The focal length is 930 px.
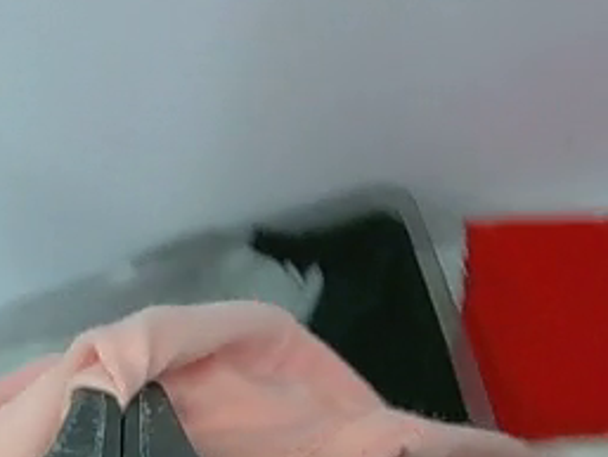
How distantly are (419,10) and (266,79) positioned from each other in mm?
123

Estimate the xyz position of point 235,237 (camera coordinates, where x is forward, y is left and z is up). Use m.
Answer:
(0.816, 0.062, -0.009)

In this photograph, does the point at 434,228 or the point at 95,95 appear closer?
the point at 95,95

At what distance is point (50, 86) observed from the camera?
0.727 m

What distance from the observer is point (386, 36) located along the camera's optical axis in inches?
27.98

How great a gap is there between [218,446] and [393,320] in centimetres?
56.5

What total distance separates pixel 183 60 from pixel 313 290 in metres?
0.209

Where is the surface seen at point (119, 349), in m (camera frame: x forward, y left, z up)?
(0.138, 0.028, -0.018)

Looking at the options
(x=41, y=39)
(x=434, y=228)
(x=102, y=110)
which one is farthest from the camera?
(x=434, y=228)

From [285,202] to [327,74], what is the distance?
134 millimetres

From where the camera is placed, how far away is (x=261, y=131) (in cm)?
76.5

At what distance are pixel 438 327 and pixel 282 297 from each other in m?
0.134

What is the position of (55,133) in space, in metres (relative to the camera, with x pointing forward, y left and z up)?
(0.758, 0.208, 0.080)

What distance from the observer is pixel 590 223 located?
0.736m

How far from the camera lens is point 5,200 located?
2.642 ft

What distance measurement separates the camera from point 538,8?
0.702 m

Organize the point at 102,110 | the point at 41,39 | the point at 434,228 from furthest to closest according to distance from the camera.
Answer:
the point at 434,228
the point at 102,110
the point at 41,39

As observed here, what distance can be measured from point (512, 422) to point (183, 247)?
0.332 m

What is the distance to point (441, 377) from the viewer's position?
65.8 centimetres

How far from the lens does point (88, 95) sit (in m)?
0.734

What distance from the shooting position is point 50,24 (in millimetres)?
688

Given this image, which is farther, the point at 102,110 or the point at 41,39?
the point at 102,110
